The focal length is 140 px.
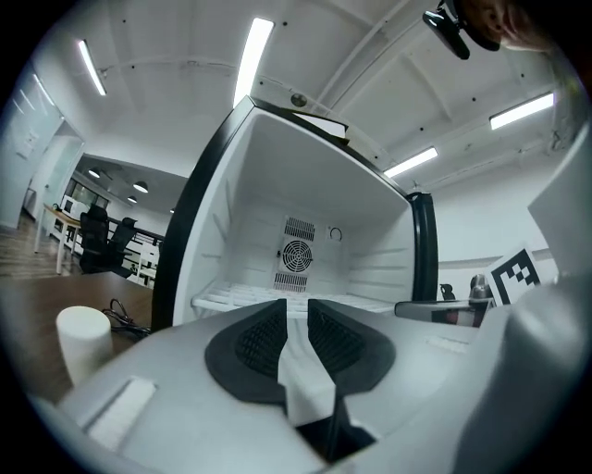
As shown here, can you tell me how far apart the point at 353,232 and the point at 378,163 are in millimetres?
2719

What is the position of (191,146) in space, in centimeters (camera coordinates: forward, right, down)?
(188.7, -188.9, -157.0)

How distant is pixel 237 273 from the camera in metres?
0.290

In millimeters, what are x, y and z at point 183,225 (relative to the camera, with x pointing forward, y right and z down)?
(94, -92, -7)

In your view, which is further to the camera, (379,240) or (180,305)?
(379,240)

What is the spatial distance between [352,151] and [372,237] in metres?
0.235

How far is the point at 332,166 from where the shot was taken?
0.219 m

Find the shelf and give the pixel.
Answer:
(232, 299)

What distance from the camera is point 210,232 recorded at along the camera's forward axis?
5.19 inches

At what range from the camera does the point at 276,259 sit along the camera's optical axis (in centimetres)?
33.1

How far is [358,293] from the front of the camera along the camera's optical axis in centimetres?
34.2

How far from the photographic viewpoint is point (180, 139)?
1.739m

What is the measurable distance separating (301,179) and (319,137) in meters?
0.091

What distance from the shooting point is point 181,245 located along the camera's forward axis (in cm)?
9.2

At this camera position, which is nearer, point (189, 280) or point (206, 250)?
point (189, 280)

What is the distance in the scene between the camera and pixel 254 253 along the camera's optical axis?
313mm

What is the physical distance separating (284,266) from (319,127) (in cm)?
29.8
